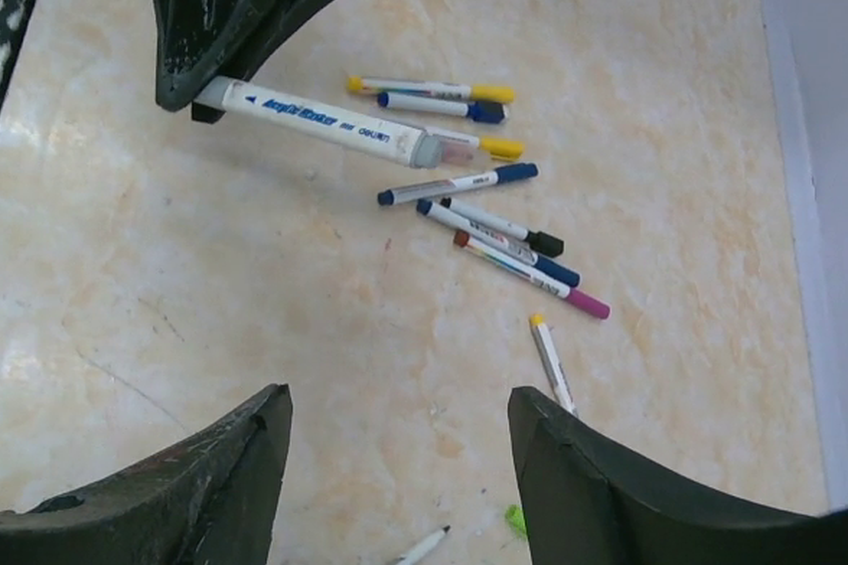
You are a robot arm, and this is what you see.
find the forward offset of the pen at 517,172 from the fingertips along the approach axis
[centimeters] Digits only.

28.8

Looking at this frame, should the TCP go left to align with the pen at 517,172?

No.

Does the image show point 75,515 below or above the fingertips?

Below.

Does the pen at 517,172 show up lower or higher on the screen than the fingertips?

Higher.

